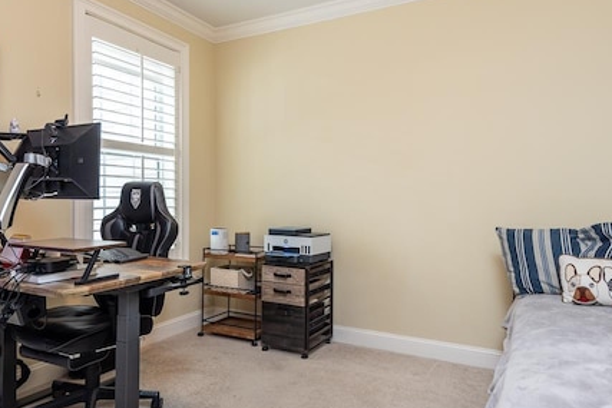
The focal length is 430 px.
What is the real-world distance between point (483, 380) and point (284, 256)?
5.32ft

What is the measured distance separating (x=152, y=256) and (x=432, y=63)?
2354 mm

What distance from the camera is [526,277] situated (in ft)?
8.09

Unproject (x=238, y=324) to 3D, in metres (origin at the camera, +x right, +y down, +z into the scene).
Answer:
(-0.59, 1.06, 3.71)

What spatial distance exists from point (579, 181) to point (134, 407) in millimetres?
2837

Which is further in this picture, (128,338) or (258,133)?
(258,133)

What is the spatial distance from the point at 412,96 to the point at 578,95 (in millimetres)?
1063

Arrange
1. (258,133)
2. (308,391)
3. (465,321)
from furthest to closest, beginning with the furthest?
(258,133), (465,321), (308,391)

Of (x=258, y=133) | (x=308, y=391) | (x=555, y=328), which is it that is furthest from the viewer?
(x=258, y=133)

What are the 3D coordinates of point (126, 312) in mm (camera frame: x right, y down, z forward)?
(-754, 463, 1792)

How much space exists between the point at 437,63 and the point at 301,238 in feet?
5.26

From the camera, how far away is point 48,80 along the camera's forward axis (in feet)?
9.06

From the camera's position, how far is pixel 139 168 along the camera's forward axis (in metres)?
3.39

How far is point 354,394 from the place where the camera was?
250 cm

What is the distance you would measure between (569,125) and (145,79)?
3012 mm

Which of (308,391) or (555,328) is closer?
(555,328)

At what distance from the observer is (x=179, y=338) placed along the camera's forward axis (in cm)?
353

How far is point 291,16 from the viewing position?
3.78 m

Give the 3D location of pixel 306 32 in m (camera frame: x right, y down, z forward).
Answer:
(0.00, -1.42, 3.75)

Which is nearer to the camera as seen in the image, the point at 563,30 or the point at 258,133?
the point at 563,30

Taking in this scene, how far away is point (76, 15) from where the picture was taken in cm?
295

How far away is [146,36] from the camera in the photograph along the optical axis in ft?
11.3

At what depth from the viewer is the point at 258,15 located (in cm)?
384
